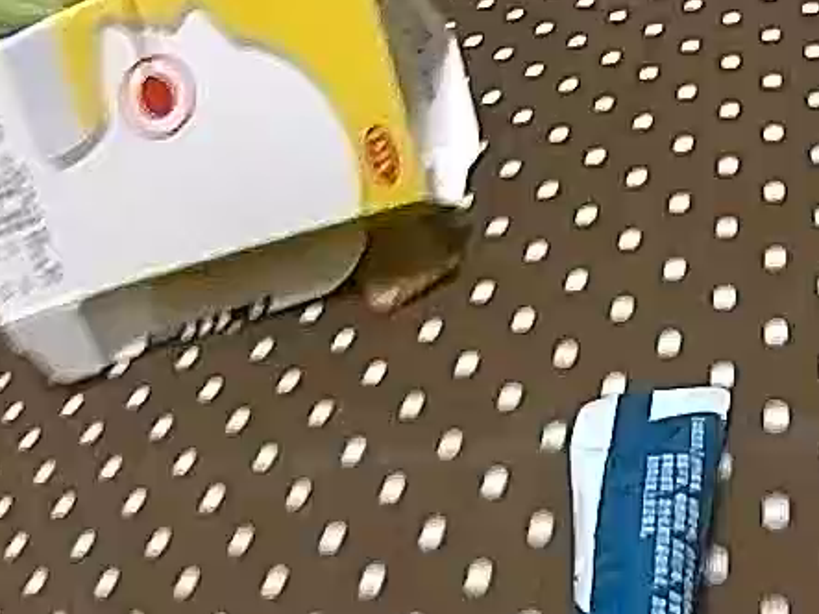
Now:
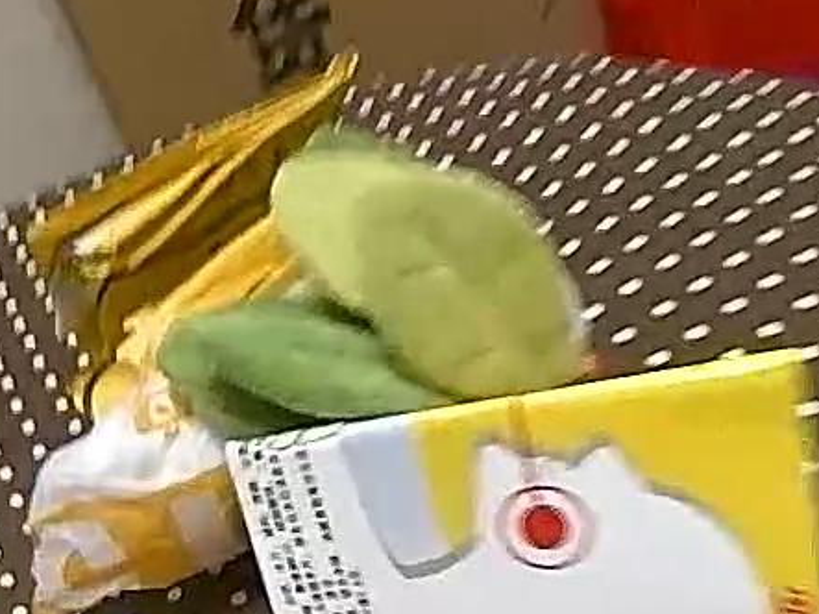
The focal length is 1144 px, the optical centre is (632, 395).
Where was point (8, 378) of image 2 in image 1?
out of view
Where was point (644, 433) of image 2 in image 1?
out of view
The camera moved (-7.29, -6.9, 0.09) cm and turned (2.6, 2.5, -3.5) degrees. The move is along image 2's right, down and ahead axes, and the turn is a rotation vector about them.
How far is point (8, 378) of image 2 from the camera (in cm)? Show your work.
In image 1: out of view, so can't triangulate
Depth by eye ≈ 29.6 cm
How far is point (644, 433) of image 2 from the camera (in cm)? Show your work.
In image 1: out of view, so can't triangulate
Depth by eye ≈ 17.2 cm
